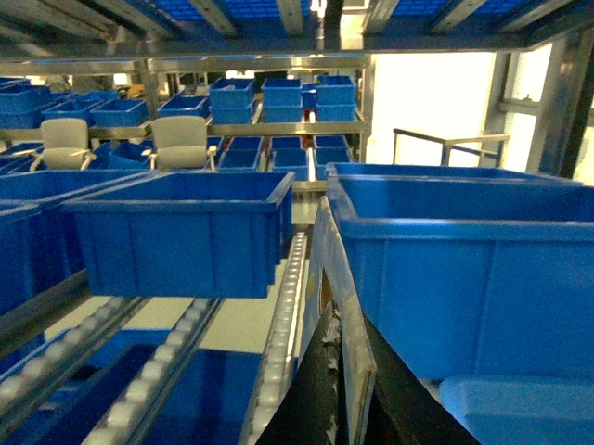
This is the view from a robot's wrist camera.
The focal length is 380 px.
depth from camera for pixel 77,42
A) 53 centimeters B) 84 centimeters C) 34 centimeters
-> B
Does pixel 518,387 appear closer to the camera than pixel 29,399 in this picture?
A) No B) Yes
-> B
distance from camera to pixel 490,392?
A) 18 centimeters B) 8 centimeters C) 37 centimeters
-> C
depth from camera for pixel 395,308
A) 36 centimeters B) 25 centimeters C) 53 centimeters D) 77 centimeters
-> A
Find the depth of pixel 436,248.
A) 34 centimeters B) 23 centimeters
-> A
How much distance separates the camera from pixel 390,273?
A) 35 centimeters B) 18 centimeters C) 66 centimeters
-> A
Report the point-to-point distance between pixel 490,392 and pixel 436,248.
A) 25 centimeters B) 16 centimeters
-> B
